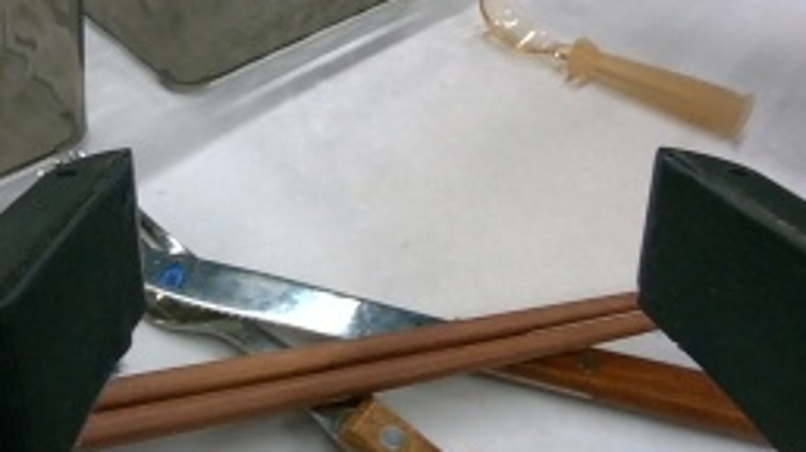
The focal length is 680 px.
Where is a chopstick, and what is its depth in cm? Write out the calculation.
Location: (170, 400)
Endpoints: (357, 340), (368, 392)
Span in pixels = sqrt((368 - 357)**2 + (392 - 340)**2) = 53 px
True span ~ 1.2 cm
Distance from the camera = focal length * true span / span in pixels = 680 * 1.2 / 53 = 15.4 cm
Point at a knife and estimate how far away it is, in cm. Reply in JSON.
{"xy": [628, 381], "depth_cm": 18.4}
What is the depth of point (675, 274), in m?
0.09
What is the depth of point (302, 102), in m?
0.26
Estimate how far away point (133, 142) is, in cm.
22.5
